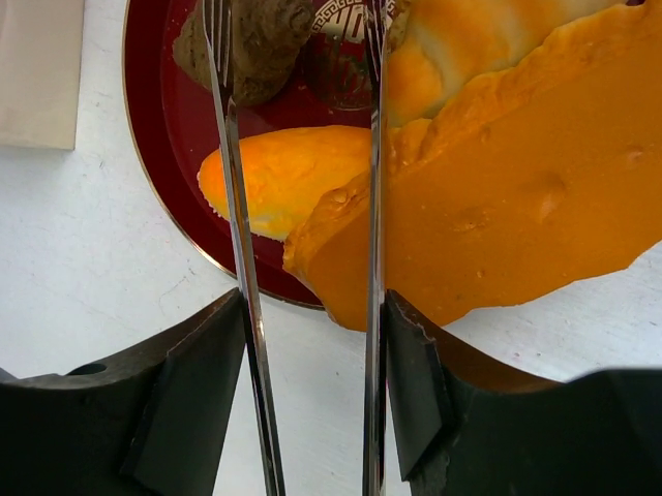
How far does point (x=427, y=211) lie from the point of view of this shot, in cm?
15.2 cm.
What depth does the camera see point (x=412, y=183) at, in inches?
5.8 in.
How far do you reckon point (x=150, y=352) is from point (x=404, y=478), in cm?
7.0 cm.
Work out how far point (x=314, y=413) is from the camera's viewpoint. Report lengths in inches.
10.3 in.
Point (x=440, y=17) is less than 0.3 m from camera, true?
Yes.
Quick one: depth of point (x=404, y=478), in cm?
10.3 cm.
